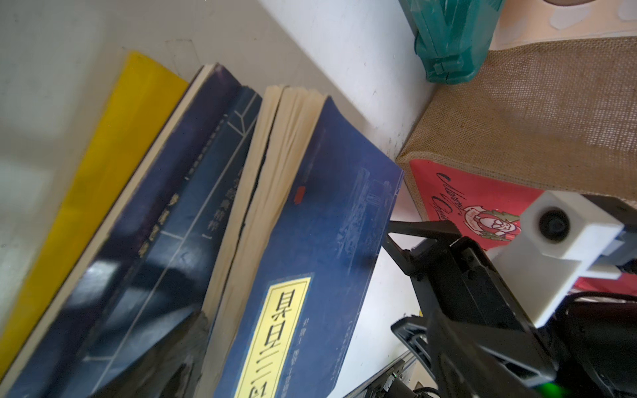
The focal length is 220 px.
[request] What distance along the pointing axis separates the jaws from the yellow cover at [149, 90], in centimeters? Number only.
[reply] 3.8
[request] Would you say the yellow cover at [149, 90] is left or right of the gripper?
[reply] left
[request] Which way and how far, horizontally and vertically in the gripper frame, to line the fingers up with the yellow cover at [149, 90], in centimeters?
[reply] 7.0 left, then 8.4 up
